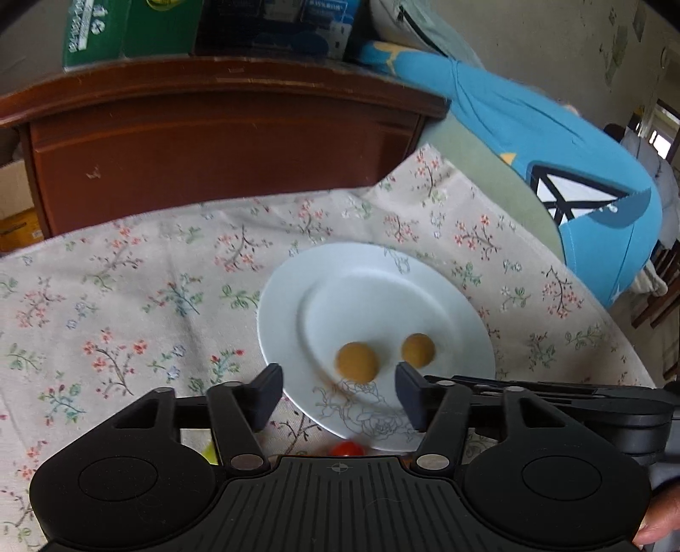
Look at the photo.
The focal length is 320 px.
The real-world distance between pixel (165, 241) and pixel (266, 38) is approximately 37.4 cm.
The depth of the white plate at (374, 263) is 31.3 cm.
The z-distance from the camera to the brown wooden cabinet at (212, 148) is 26.2 cm.
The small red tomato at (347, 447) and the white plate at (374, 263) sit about 18.9 cm from each other.
